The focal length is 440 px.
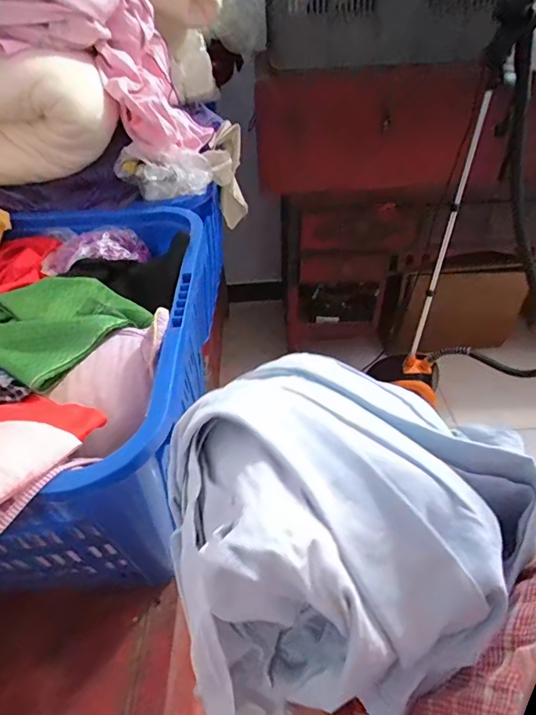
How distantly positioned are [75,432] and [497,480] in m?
0.38

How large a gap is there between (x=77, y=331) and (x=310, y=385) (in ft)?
1.17

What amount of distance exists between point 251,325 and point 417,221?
111.3 centimetres

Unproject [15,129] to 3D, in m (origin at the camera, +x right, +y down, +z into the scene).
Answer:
(-0.439, -0.396, 0.783)

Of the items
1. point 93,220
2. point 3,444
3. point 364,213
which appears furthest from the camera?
point 364,213

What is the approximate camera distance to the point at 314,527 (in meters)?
0.22

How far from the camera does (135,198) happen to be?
2.765 feet

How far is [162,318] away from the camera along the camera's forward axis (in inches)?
21.73

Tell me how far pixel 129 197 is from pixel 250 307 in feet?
4.84

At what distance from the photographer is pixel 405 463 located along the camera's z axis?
0.919ft

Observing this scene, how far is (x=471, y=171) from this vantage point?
1.62 metres

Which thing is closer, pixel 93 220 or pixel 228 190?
pixel 93 220

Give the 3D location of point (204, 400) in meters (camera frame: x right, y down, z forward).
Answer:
(-0.042, 0.029, 0.291)

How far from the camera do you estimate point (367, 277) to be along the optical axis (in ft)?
5.52

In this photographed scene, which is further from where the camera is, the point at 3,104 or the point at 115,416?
the point at 3,104

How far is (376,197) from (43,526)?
1344 mm

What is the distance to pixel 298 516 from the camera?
0.23 meters

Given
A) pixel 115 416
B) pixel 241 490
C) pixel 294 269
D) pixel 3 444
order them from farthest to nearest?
pixel 294 269, pixel 115 416, pixel 3 444, pixel 241 490

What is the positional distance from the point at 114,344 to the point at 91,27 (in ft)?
1.85

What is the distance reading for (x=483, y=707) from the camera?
238 mm

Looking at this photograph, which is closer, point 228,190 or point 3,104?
point 3,104

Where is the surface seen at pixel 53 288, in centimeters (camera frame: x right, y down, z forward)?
(-31.0, -10.0, 64.1)

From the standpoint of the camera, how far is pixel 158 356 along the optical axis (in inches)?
20.90
